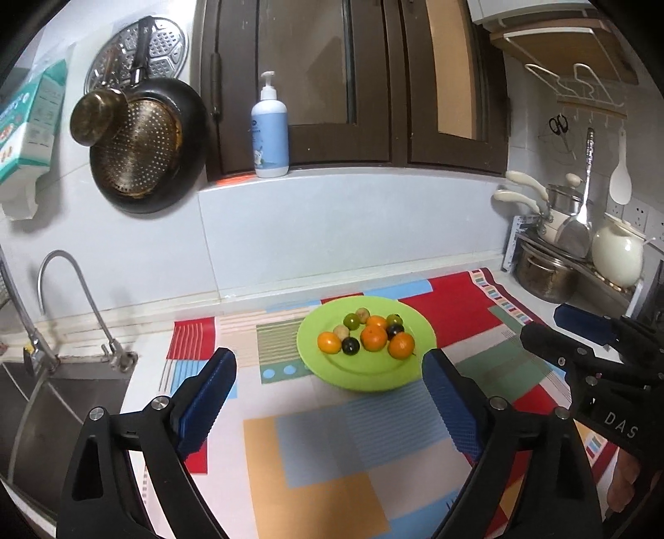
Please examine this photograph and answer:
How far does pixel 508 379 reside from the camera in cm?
29.9

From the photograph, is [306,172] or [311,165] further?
[311,165]

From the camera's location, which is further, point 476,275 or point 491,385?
point 476,275

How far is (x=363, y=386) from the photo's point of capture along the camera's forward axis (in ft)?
1.004

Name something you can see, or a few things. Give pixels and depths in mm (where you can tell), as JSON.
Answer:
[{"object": "mat", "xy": [332, 447], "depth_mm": 247}, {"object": "curved tap", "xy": [86, 287]}, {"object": "lime green plate", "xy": [365, 375], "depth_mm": 335}, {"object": "pan", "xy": [145, 149], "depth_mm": 259}, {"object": "sink", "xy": [45, 398]}, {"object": "soap bottle", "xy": [270, 128], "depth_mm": 341}]

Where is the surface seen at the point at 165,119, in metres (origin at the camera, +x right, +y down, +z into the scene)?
(-0.228, -0.226, 0.247)

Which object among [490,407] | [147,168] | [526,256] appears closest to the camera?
[490,407]

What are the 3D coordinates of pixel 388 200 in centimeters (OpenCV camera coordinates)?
(11.0, -14.9, 44.8)

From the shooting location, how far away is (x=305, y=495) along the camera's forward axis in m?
0.194

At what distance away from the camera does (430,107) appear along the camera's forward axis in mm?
432

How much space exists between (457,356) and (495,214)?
1.318 ft

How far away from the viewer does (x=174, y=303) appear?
0.427m

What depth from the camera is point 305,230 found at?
43.7 cm

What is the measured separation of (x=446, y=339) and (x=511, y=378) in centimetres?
13.5

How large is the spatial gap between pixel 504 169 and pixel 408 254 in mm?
428

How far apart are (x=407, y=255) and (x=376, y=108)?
31.5cm

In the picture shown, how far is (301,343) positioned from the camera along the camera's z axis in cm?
38.1

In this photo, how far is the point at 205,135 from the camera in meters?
0.303
